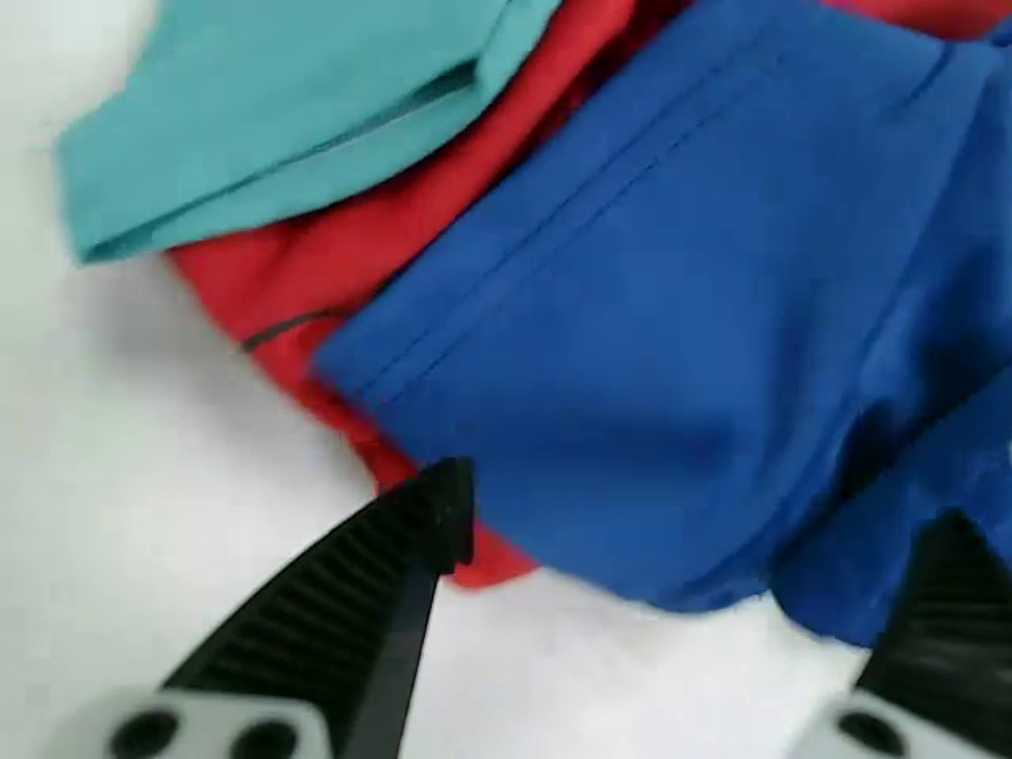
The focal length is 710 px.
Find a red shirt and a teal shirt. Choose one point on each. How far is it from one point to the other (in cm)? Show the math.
Red shirt: at (318, 302), depth ≈ 20.4 cm
Teal shirt: at (286, 111), depth ≈ 19.7 cm
Gap in the image plane ≈ 5.2 cm
Depth gap = 20.4 - 19.7 = 0.7 cm
Total distance = √(gap in the image plane² + depth gap²) = √(5.2² + 0.7²) = 5.2 cm
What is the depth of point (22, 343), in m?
0.224
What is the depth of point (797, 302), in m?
0.189
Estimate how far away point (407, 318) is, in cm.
19.8
